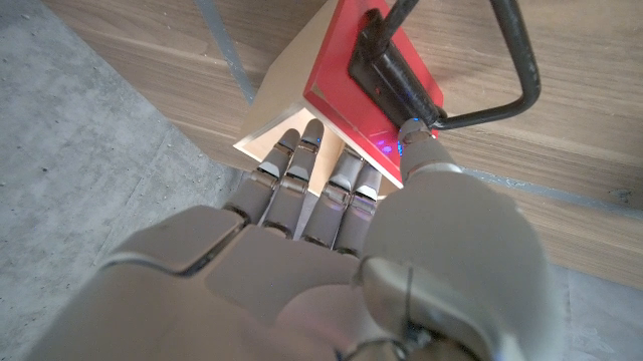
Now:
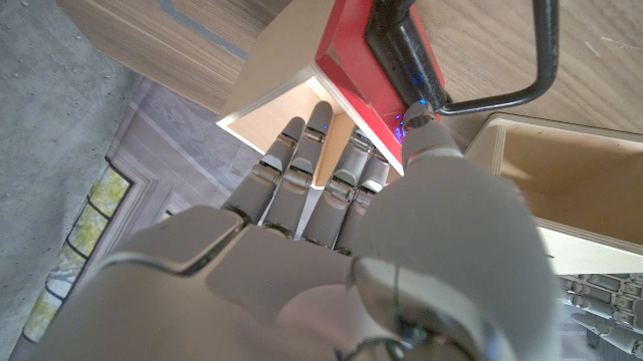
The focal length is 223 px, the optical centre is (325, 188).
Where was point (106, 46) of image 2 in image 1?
[218, 156]
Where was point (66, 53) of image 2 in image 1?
[193, 170]
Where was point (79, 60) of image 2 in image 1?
[201, 172]
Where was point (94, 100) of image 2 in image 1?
[212, 198]
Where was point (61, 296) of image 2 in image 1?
out of view
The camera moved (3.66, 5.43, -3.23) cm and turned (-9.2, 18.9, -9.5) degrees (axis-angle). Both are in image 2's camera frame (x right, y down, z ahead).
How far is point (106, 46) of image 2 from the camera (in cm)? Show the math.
Match in image 1: (218, 156)
Lens distortion: small, but non-square pixels can throw off triangulation
Depth: about 43.0 cm
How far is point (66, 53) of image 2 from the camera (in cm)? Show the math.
Match in image 1: (193, 170)
Lens distortion: small, but non-square pixels can throw off triangulation
Depth: about 41.2 cm
